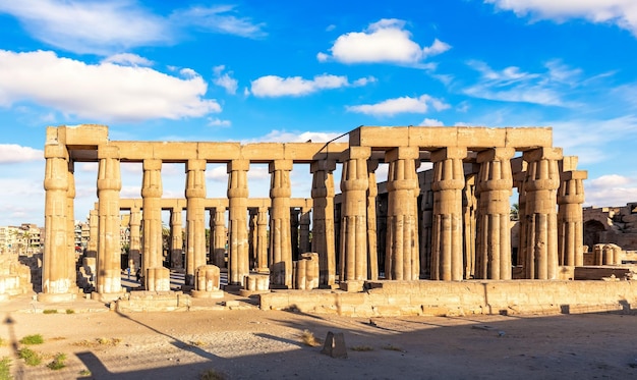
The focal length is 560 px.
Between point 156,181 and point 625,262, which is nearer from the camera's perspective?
point 156,181

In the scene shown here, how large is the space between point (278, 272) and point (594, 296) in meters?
14.1

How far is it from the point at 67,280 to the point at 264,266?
67.1ft

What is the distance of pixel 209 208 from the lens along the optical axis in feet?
151

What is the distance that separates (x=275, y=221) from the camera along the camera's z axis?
28.2 meters

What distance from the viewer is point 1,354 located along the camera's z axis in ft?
45.1

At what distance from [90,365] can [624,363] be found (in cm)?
1237

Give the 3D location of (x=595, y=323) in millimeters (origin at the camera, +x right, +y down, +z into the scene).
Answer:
(9818, 4720, 19766)

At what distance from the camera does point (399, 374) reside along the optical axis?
38.9ft

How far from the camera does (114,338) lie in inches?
605

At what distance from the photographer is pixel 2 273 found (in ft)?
83.9

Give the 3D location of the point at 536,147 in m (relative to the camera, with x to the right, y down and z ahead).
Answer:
(10.13, -1.98, 25.92)

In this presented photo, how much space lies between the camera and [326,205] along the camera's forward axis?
92.2ft

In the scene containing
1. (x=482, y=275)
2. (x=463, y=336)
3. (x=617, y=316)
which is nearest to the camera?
(x=463, y=336)

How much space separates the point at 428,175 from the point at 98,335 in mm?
24235

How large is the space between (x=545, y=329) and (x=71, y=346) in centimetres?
1436

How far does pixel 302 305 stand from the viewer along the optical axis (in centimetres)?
2048

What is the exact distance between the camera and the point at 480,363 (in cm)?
1323

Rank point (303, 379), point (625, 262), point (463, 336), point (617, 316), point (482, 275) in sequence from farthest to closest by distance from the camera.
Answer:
point (625, 262), point (482, 275), point (617, 316), point (463, 336), point (303, 379)

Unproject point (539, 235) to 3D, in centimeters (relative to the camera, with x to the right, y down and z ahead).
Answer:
(1031, 213, 2602)

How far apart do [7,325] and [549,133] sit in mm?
23259

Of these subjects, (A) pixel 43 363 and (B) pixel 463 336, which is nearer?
(A) pixel 43 363
